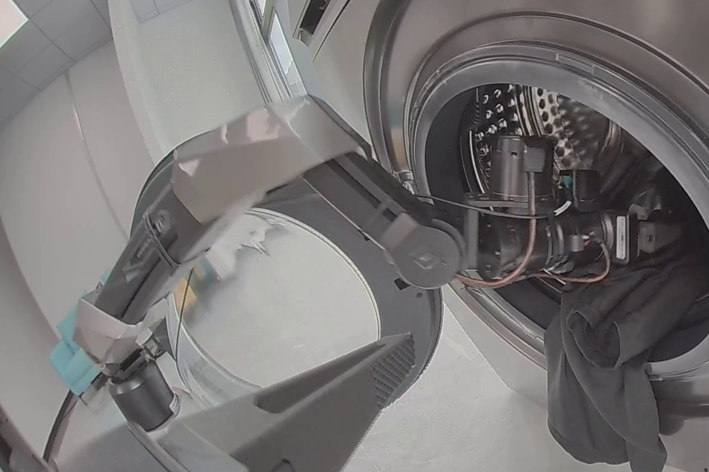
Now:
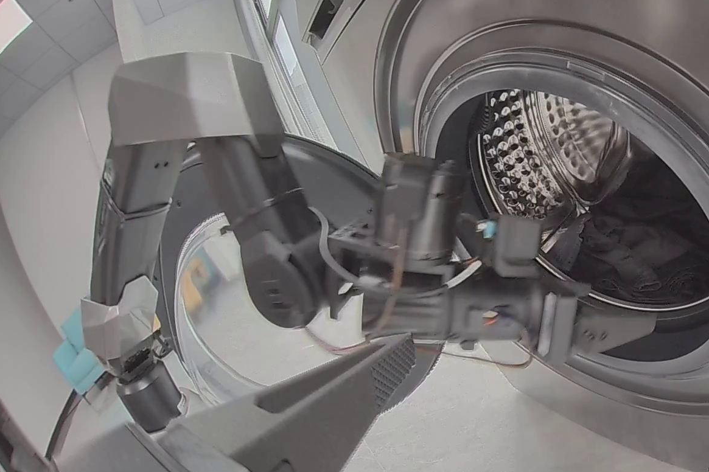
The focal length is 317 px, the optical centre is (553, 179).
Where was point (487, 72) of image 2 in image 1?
[476, 66]
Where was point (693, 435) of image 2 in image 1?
[688, 435]
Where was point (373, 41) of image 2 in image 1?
[363, 36]
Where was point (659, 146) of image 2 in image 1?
[652, 142]
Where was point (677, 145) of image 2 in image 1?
[671, 141]
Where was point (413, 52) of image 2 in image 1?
[403, 47]
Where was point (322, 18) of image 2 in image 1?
[312, 14]
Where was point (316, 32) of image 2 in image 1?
[307, 28]
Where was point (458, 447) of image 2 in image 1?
[452, 448]
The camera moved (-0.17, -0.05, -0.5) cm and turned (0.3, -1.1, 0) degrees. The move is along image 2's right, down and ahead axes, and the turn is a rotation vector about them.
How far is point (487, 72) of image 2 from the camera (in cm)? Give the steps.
In image 1: (476, 66)
Lens distortion: small
Corrected for the turn = (476, 66) rotated by (-0.3, 1.1, 0) degrees = (483, 68)
Disparity in x = 483 - 487 = -4 px, too small to triangulate
Estimated depth ~ 19.6 cm
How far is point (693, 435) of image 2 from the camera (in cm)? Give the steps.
In image 1: (688, 435)
Lens distortion: too large to triangulate
Estimated depth ~ 28.7 cm
